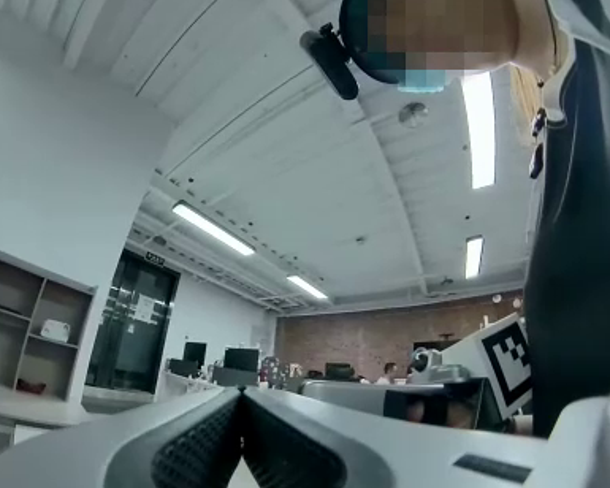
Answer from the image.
- Which is nearer to the camera, would you say: the spot at pixel x=121, y=341 or the spot at pixel x=346, y=279? Return JSON.
- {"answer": "spot at pixel x=121, y=341"}
- Which is nearer to the camera, would you say: the spot at pixel x=100, y=308 or the spot at pixel x=222, y=338? Return JSON.
- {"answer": "spot at pixel x=100, y=308"}
- Which is nearer to the camera, would you say: the spot at pixel x=333, y=265 or the spot at pixel x=67, y=349? Return JSON.
- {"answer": "spot at pixel x=67, y=349"}
- Next, the distance between the spot at pixel x=67, y=349 and the spot at pixel x=333, y=265. In metres, please. Return JSON.
- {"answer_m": 3.77}
- Estimate, in the real 3D scene, the distance from the spot at pixel x=346, y=279 to the spot at pixel x=403, y=414. In metres, please. Return JSON.
- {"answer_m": 4.54}
- Say the depth of the spot at pixel x=403, y=414. In metres, please. Return JSON.
- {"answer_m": 0.15}
